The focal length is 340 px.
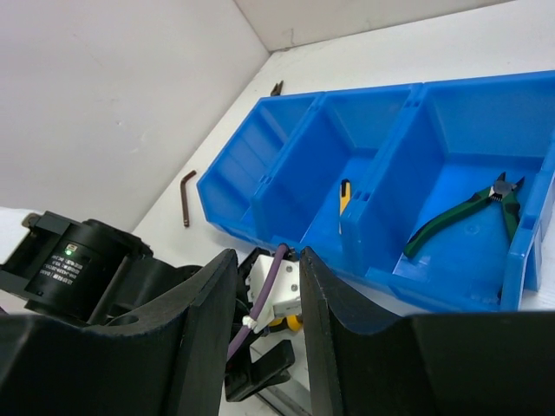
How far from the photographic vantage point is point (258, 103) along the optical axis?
24.05 inches

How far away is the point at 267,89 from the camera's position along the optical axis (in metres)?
0.887

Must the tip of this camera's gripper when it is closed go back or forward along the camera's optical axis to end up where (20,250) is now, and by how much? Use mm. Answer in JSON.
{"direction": "forward", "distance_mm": 96}

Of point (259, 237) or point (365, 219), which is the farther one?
point (259, 237)

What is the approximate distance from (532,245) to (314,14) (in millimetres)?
772

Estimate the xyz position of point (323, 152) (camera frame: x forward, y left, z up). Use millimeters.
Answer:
(517, -66, 88)

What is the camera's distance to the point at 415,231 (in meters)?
0.419

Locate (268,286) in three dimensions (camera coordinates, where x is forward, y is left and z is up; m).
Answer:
(0.291, 0.009, -0.064)

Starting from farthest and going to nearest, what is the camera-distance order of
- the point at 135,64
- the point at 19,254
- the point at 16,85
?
the point at 135,64
the point at 16,85
the point at 19,254

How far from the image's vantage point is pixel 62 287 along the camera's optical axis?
0.245 metres

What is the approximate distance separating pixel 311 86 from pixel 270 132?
0.691 ft

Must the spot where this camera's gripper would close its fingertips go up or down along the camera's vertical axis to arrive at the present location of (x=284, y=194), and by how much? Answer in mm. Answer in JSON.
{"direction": "up", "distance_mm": 41}

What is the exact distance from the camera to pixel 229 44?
933mm

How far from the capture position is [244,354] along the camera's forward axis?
0.336 meters

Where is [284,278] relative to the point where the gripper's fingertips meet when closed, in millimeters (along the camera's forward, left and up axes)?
(152, -9, -41)

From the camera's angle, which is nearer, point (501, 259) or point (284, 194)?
point (501, 259)

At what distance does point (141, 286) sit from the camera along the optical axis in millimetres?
234

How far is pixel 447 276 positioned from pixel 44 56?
80.1cm

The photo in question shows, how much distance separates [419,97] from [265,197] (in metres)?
0.220

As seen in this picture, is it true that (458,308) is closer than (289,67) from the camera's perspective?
Yes

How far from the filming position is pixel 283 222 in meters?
0.483

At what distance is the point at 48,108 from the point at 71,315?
610 mm

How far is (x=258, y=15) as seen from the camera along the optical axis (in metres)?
0.925

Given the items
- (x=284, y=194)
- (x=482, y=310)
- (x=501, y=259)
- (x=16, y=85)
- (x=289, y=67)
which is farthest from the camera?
(x=289, y=67)

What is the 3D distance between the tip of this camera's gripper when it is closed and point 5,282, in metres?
0.210

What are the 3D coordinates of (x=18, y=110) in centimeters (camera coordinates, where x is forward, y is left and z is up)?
(65.3, 50.3, 19.3)

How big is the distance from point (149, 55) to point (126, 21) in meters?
0.080
